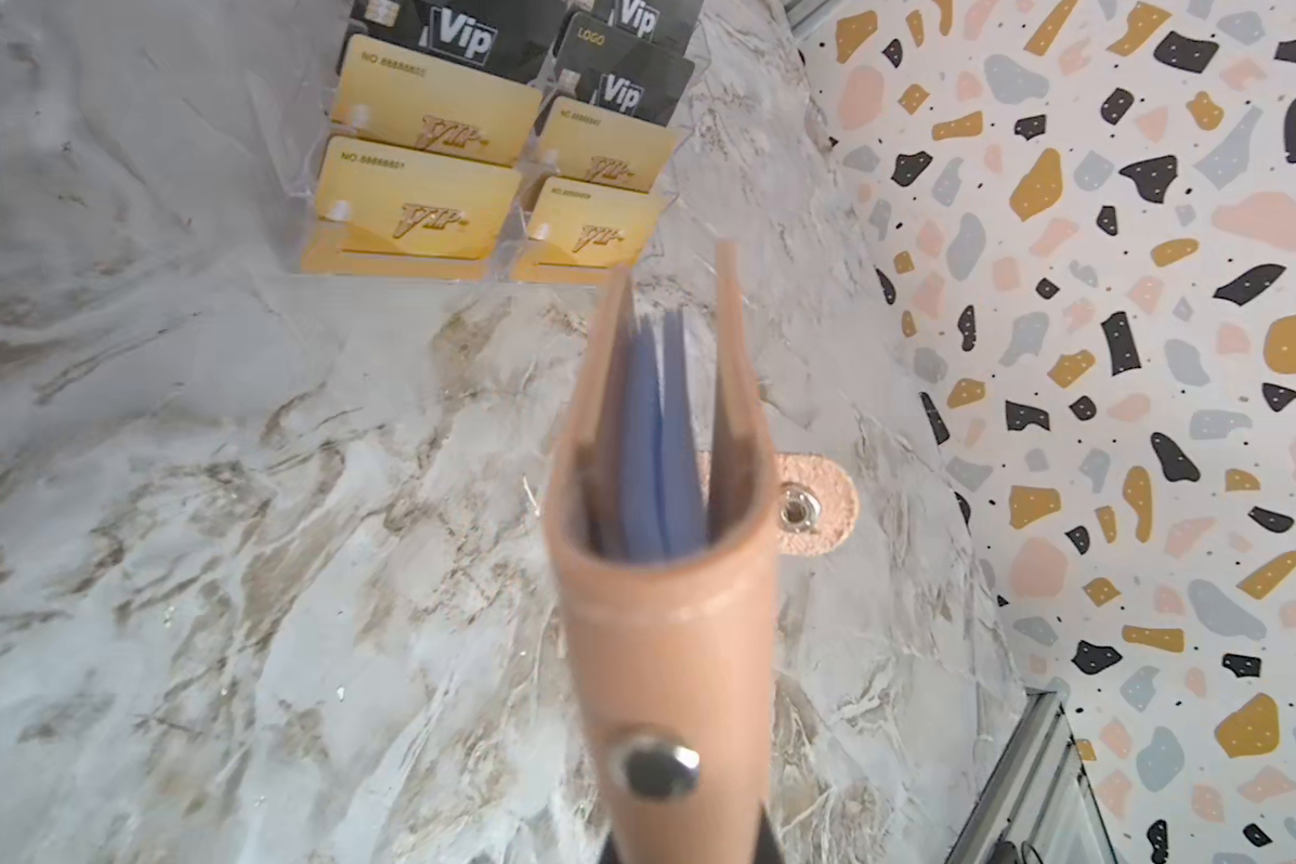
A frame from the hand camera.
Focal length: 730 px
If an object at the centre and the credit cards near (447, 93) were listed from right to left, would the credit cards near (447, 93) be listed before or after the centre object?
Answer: after
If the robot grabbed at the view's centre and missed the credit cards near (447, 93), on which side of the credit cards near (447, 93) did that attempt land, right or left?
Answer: right
